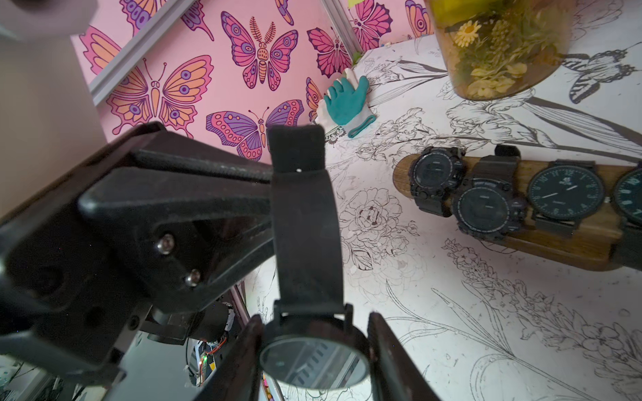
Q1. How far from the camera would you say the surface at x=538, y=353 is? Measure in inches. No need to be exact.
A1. 8 inches

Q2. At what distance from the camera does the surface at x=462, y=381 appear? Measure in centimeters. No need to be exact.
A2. 22 centimeters

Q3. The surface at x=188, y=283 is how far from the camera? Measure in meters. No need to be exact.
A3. 0.09 meters

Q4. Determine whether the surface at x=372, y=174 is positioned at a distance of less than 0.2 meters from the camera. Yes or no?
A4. No

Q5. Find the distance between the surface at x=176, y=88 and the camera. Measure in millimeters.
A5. 540 millimeters

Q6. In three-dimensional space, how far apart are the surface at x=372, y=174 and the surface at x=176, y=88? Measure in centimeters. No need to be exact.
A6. 50 centimeters

